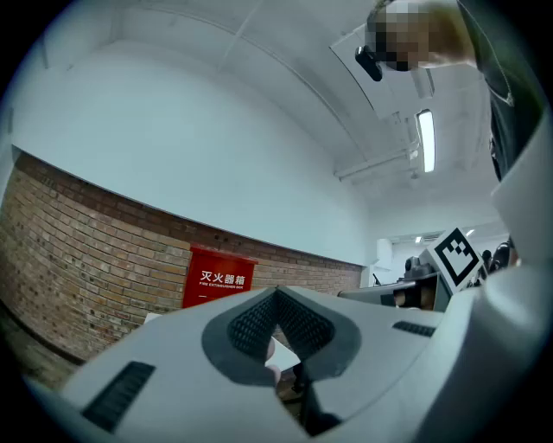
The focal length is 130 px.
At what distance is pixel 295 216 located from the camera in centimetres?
129.6

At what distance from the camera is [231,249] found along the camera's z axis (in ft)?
3.275

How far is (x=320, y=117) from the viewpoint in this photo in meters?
1.465

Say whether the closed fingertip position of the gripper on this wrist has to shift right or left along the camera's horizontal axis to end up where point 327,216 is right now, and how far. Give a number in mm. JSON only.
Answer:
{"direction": "right", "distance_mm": 664}

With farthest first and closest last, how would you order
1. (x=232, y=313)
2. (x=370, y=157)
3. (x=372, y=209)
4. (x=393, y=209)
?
(x=372, y=209), (x=393, y=209), (x=370, y=157), (x=232, y=313)

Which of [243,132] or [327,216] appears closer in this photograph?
[243,132]

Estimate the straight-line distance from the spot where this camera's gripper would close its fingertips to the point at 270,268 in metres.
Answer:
1.160

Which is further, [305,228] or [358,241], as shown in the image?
[358,241]

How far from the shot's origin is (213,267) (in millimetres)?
564

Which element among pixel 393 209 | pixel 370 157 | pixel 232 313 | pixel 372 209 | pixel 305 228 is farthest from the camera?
pixel 372 209

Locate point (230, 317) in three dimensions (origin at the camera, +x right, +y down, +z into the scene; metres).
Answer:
(-0.028, 0.057, 0.065)

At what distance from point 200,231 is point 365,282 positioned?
3.452 metres

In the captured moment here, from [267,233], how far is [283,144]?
40.01 inches

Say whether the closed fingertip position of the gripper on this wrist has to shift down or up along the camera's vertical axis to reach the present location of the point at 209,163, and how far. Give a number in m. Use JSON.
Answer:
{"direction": "up", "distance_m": 0.468}

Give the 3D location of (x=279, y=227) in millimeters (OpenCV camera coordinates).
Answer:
(24, 50, 1155)

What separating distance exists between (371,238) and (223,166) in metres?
3.425

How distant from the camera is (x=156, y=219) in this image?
27.37 inches

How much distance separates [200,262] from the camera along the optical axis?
0.533m

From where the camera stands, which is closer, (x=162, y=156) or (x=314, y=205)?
(x=162, y=156)

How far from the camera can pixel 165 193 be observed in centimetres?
64.4

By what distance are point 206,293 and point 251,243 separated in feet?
2.045

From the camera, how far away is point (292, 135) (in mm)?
1466

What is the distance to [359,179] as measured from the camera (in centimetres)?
242.8

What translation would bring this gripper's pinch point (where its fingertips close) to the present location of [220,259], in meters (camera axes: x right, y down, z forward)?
(-0.280, 0.130, 0.482)

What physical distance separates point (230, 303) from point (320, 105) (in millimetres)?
2071

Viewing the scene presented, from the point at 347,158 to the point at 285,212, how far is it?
1.779 m

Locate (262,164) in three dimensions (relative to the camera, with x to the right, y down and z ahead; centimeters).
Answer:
(-13.2, -51.4, 112.2)
